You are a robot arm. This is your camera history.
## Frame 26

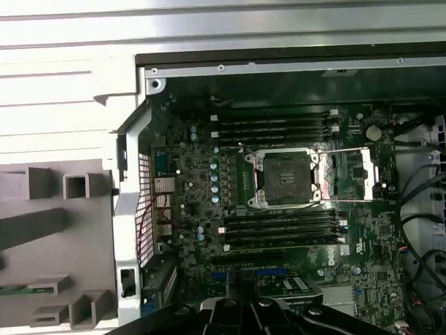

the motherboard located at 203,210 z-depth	36.2 cm
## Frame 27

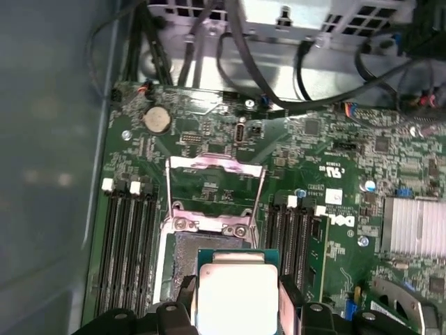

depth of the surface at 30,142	14.0 cm
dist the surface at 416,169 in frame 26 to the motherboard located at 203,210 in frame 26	29.0 cm
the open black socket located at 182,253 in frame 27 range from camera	21.2 cm
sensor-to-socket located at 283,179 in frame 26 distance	36.3 cm
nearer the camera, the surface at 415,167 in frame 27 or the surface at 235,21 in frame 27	the surface at 235,21 in frame 27
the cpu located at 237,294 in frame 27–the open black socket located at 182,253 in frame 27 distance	7.5 cm
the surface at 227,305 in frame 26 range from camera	10.9 cm
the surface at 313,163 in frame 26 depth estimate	36.3 cm
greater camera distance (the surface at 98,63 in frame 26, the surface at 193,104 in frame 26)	the surface at 193,104 in frame 26
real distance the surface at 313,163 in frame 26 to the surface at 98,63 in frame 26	26.4 cm
